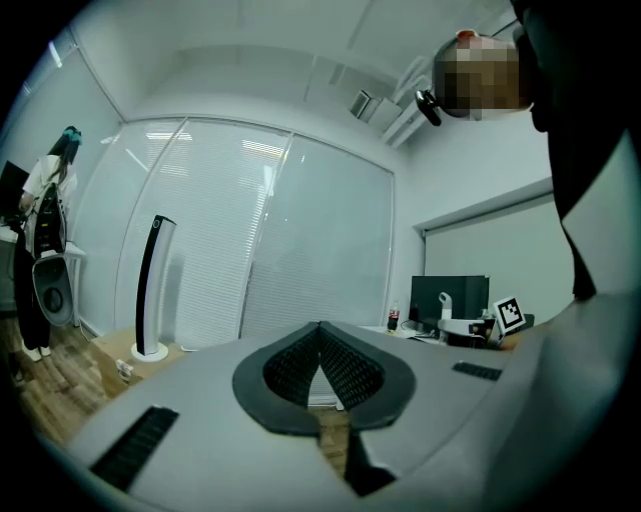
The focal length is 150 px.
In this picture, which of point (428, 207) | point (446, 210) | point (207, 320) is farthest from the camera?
point (428, 207)

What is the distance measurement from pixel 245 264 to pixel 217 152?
0.975 metres

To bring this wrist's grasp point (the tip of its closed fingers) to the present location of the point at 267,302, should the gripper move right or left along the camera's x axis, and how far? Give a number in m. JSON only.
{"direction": "left", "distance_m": 0.368}

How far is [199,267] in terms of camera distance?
87.6 cm

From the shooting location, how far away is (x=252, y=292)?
969mm

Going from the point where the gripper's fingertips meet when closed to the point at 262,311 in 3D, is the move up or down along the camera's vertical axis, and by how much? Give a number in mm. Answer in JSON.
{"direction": "down", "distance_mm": 350}

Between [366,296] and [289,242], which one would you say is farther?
[366,296]

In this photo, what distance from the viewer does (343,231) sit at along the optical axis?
1.205 m

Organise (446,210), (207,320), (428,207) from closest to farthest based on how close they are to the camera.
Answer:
(207,320), (446,210), (428,207)

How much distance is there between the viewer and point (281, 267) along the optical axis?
3.424ft

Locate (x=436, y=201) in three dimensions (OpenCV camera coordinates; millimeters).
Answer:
(1085, -487, 1164)

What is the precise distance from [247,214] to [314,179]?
2.002ft

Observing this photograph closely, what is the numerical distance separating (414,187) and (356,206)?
2.754 ft

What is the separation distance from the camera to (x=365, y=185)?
4.326 feet

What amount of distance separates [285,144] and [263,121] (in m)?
0.351

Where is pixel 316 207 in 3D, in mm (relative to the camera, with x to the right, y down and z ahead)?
(-22, -365, 1162)

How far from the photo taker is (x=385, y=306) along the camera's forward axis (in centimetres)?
125.1

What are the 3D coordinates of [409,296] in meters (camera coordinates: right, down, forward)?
(0.882, 0.426, 1.336)

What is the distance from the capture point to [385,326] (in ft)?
3.843

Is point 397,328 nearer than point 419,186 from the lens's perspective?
Yes

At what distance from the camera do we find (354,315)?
1159 millimetres

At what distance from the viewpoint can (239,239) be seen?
3.207 feet

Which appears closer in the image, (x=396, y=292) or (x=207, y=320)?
(x=207, y=320)

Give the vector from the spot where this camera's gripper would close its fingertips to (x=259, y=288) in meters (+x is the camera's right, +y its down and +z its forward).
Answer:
(-0.420, 0.188, 0.876)

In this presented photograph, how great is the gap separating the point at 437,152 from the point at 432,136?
277 millimetres

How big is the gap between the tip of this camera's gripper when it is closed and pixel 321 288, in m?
1.018

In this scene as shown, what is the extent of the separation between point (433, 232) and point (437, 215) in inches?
9.32
